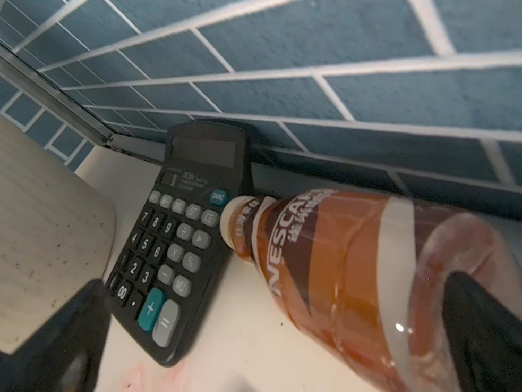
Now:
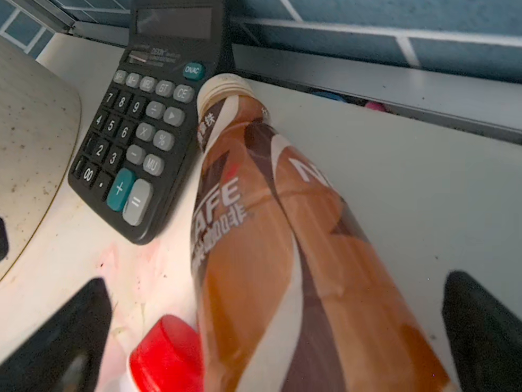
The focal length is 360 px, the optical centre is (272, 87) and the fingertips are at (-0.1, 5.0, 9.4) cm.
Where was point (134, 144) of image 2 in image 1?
[165, 264]
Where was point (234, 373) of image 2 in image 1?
out of view
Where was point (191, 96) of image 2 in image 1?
[217, 220]
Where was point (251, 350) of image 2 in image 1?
out of view
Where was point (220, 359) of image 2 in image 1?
out of view
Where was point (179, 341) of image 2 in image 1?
out of view
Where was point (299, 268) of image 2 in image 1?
out of view
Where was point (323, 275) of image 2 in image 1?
out of view
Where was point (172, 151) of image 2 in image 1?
[199, 273]
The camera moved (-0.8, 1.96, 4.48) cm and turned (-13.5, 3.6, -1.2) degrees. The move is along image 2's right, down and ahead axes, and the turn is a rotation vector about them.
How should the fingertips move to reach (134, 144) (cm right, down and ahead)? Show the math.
Match in image 1: (165, 264)
Lens distortion: small, but non-square pixels can throw off triangulation
Depth by eye ≈ 23.1 cm
Right of the camera ≈ -8.9 cm
Down from the camera ≈ 3.4 cm
From the fingertips = (right, down, depth) - fingertips = (-8.9, 3.4, 23.1) - (-0.1, 5.0, 9.4) = (-8.8, -1.6, 13.7) cm
Would the fingertips close on that exact spot? no
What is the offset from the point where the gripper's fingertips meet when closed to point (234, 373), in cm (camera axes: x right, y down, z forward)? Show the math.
Match in image 1: out of view, so can't triangulate
Depth by eye ≈ 8.0 cm
Right of the camera ≈ -0.9 cm
Down from the camera ≈ 5.9 cm
From the fingertips = (right, down, depth) - fingertips = (-0.9, 5.9, 8.0) - (-0.1, 5.0, 9.4) = (-0.8, 0.9, -1.4) cm
Would the fingertips close on that exact spot? yes
